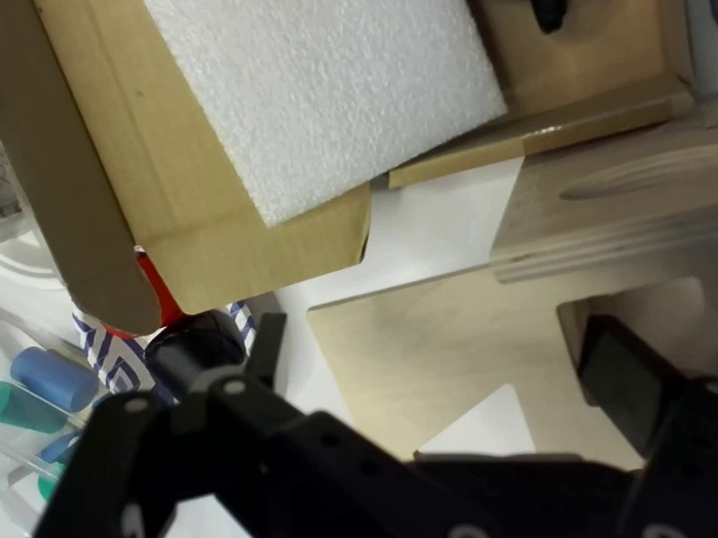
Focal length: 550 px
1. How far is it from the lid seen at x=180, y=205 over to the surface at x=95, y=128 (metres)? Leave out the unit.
0.050
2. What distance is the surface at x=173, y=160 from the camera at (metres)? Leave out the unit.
0.245
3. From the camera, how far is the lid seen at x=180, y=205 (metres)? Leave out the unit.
0.251
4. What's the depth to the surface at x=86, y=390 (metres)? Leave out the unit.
0.411
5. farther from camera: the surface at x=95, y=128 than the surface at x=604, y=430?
yes
